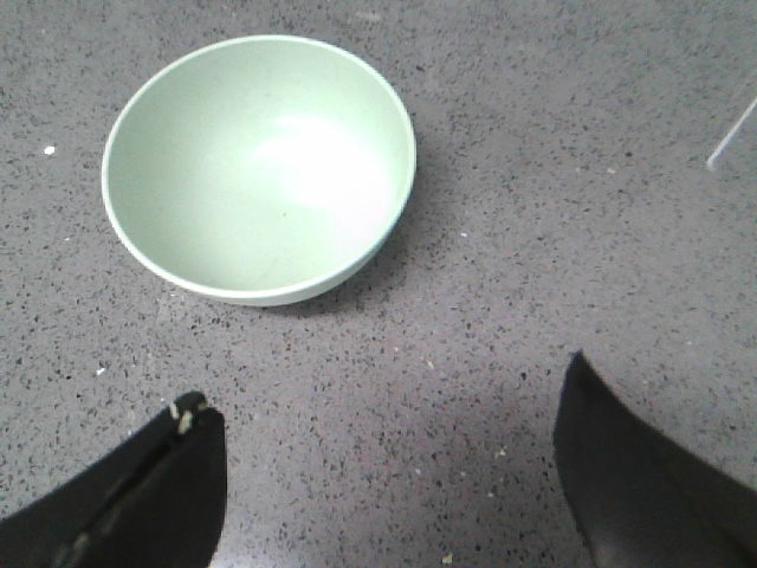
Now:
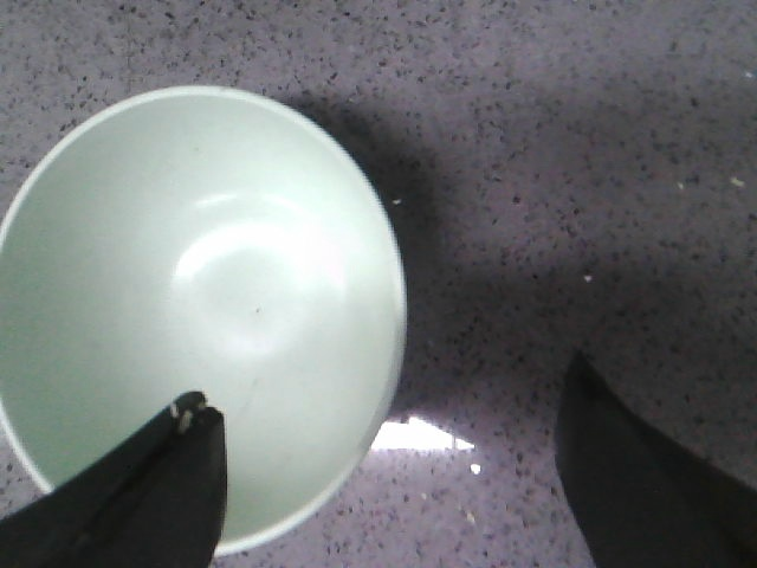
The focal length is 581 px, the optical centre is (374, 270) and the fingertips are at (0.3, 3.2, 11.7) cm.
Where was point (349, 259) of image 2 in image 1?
[369, 184]
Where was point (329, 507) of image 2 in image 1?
[320, 356]
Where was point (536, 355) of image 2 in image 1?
[483, 260]
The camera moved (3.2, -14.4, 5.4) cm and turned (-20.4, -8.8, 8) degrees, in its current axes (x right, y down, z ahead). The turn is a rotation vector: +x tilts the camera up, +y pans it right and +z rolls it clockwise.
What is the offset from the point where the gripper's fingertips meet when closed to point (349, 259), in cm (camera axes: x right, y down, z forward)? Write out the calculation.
In image 1: (369, 184)
Lens distortion: small
With the camera's turn undone = (369, 184) rotated by (20.4, 8.8, -8) degrees = (435, -56)
Parallax in y = -56 − 259 = -315 px
Pixels from centre = -56 − 270 = -326 px
Depth = (focal length × move down − pixels from centre × move ahead) ÷ parallax = (581 × (-14.4) − (-326) × 5.4) ÷ (-315) = (-8366.4 − (-1760.4)) ÷ (-315) = -6606 ÷ (-315) = 21.0 cm
Right of the camera = (x − centre x) × depth ÷ focal length = (349 − 374) × 21.0 ÷ 581 = -0.9 cm
Down from the camera = (y − centre y) × depth ÷ focal length = (259 − 270) × 21.0 ÷ 581 = -0.4 cm
From the fingertips = (right, down, depth) − fingertips = (-0.9, -0.4, 21.0) − (0.3, 3.2, 11.7) = (-1.2, -3.6, 9.3) cm
Between the fingers? no
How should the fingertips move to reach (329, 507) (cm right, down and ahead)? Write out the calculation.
In image 1: (320, 356)
Lens distortion: small
With the camera's turn undone = (320, 356) rotated by (20.4, 8.8, -8) degrees = (408, 147)
Parallax in y = 147 − 507 = -360 px
Pixels from centre = 147 − 270 = -123 px
Depth = (focal length × move down − pixels from centre × move ahead) ÷ parallax = (581 × (-14.4) − (-123) × 5.4) ÷ (-360) = (-8366.4 − (-664.2)) ÷ (-360) = -7702.2 ÷ (-360) = 21.4 cm
Right of the camera = (x − centre x) × depth ÷ focal length = (329 − 374) × 21.4 ÷ 581 = -1.7 cm
Down from the camera = (y − centre y) × depth ÷ focal length = (507 − 270) × 21.4 ÷ 581 = 8.7 cm
From the fingertips = (right, down, depth) − fingertips = (-1.7, 8.7, 21.4) − (0.3, 3.2, 11.7) = (-2.0, 5.5, 9.7) cm
Between the fingers? no
